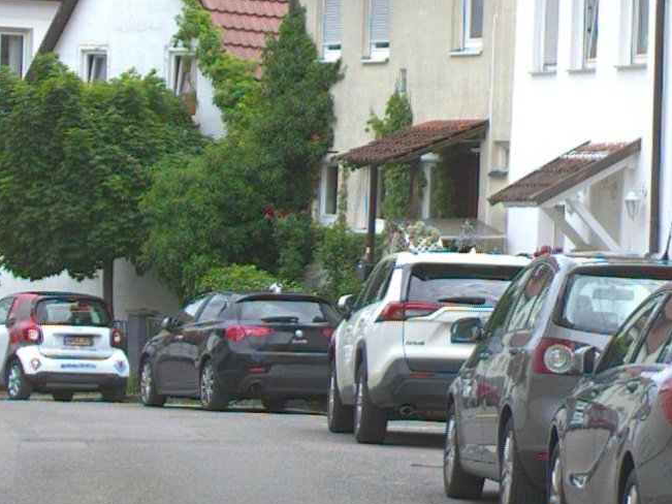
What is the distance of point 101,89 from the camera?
54.4m

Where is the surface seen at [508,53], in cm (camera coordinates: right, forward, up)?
(228, 4688, 262)

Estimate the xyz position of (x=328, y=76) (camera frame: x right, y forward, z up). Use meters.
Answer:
(-0.11, 51.97, 2.54)

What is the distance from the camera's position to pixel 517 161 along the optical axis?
46.5 metres

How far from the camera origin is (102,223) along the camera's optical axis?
179ft

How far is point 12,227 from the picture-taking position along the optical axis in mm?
56341

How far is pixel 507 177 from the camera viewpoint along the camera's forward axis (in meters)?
47.1

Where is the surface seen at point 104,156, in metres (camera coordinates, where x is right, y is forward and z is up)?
(-3.57, 54.42, 1.46)

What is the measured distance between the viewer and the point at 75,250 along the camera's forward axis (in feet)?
180

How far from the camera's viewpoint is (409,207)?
165ft

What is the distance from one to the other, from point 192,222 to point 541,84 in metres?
8.23

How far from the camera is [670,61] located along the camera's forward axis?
137ft

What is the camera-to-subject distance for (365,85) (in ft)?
168
